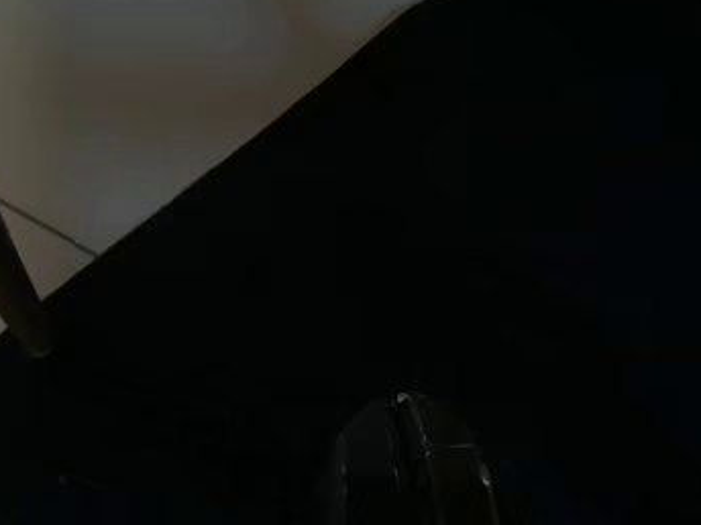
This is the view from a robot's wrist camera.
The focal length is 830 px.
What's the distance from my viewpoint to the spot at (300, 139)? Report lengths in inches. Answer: 30.5 inches
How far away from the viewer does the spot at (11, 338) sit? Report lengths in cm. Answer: 72.1 centimetres
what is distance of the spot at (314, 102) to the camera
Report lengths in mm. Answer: 778 millimetres
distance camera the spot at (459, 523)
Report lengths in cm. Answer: 7.5 centimetres
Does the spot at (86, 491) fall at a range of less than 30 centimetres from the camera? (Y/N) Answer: N
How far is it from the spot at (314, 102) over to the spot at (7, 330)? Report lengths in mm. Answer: 342 millimetres
